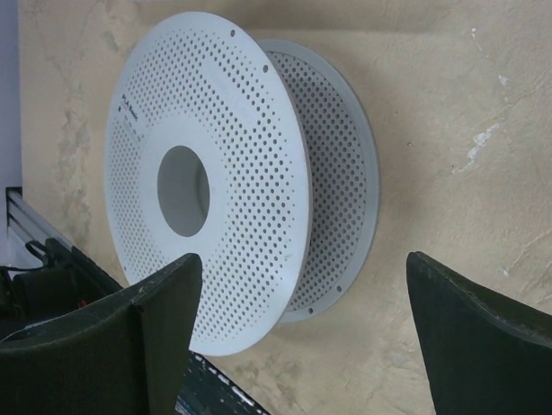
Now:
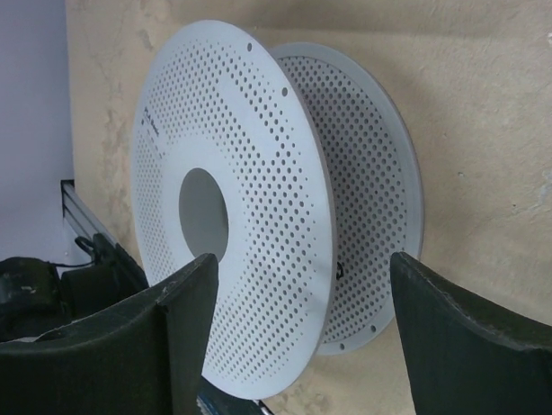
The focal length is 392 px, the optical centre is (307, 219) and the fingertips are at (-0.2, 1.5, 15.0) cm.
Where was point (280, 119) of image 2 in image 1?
[262, 92]
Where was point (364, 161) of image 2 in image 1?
[328, 140]
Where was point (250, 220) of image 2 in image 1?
[232, 184]
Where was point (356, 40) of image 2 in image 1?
[319, 37]
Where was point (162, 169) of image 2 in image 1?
[140, 151]
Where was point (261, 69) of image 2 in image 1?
[243, 51]
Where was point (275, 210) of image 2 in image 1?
[256, 171]
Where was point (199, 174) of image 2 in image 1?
[179, 152]
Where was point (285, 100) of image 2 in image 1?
[266, 75]
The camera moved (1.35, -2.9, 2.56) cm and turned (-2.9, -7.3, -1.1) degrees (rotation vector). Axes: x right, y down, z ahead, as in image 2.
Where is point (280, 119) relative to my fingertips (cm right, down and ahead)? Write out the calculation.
In image 1: (262, 92)
Lens distortion: small
With the camera's turn undone = (262, 92) rotated by (2.9, 7.3, 1.1) degrees = (314, 70)
Shift in y = 70 - 119 = -49 px
Pixels from centre = 70 - 219 = -149 px
Depth = (focal length * move down - pixels from centre * move ahead) / shift = (392 * (-2.9) - (-149) * 2.56) / (-49) = (-1136.8 - (-381.44)) / (-49) = -755.36 / (-49) = 15.4 cm
Right of the camera = (x - centre x) * depth / focal length = (280 - 307) * 15.4 / 392 = -1.1 cm
Down from the camera = (y - centre y) * depth / focal length = (119 - 219) * 15.4 / 392 = -3.9 cm
From the fingertips = (right, down, depth) - fingertips = (-1.1, -3.9, 15.4) - (-0.2, 1.5, 15.0) = (-0.9, -5.4, 0.4) cm
Would the fingertips close on that exact spot? no
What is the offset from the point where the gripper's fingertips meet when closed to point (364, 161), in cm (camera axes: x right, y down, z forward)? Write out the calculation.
In image 1: (328, 140)
Lens distortion: small
With the camera's turn undone = (328, 140) rotated by (2.9, 7.3, 1.1) degrees = (381, 119)
Shift in y = 119 - 161 = -42 px
Pixels from centre = 119 - 219 = -100 px
Depth = (focal length * move down - pixels from centre * move ahead) / shift = (392 * (-2.9) - (-100) * 2.56) / (-42) = (-1136.8 - (-256)) / (-42) = -880.8 / (-42) = 21.0 cm
Right of the camera = (x - centre x) * depth / focal length = (364 - 307) * 21.0 / 392 = 3.1 cm
Down from the camera = (y - centre y) * depth / focal length = (161 - 219) * 21.0 / 392 = -3.1 cm
From the fingertips = (right, down, depth) - fingertips = (3.1, -3.1, 21.0) - (-0.2, 1.5, 15.0) = (3.3, -4.6, 6.0) cm
Would the fingertips close on that exact spot? no
